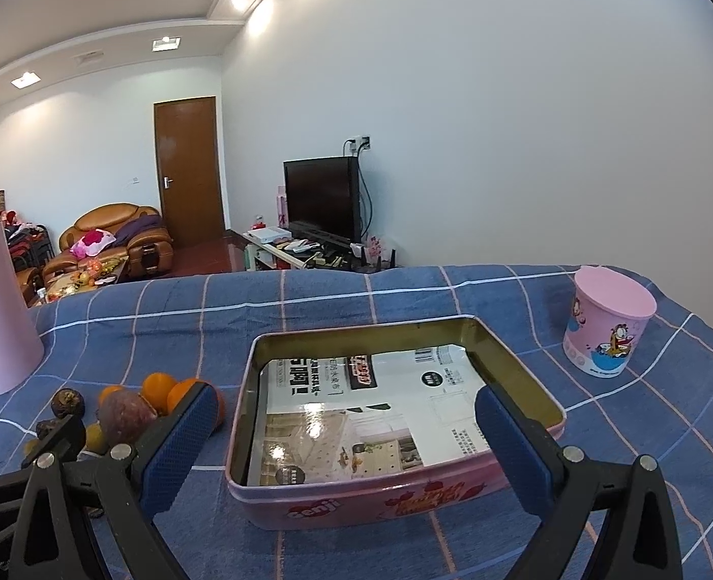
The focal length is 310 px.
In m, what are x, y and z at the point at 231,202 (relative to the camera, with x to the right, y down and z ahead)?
(-1.643, -1.154, 3.782)

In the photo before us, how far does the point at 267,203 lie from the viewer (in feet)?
9.079

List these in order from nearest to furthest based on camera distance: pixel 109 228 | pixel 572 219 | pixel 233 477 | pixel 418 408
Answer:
pixel 233 477 → pixel 418 408 → pixel 572 219 → pixel 109 228

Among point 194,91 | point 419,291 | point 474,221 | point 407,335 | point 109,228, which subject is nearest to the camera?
point 407,335

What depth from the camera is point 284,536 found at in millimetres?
133

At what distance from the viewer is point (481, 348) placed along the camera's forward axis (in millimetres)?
269

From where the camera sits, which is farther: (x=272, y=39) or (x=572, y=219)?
(x=272, y=39)

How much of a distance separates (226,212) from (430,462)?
441.5 centimetres

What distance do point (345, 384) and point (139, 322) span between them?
24.1 cm

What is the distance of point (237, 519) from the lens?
139mm

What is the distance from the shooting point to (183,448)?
0.073m

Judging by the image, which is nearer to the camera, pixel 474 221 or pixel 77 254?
pixel 474 221

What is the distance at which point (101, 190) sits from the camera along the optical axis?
2.823 m

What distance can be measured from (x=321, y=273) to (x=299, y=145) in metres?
2.062

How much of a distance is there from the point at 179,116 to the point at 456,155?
3860 millimetres

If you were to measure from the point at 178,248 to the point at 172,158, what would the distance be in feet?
4.055

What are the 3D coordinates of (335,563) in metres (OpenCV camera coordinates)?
(-0.009, 0.145, 0.118)

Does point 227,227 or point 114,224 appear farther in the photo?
point 227,227

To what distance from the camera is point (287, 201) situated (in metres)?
2.071

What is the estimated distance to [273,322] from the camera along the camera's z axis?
30.4cm

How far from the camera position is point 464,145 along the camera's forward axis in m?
1.095

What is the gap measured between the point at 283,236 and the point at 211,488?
2.031m

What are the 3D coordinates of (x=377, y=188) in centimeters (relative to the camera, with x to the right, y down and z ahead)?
(11.1, -52.1, 155.4)
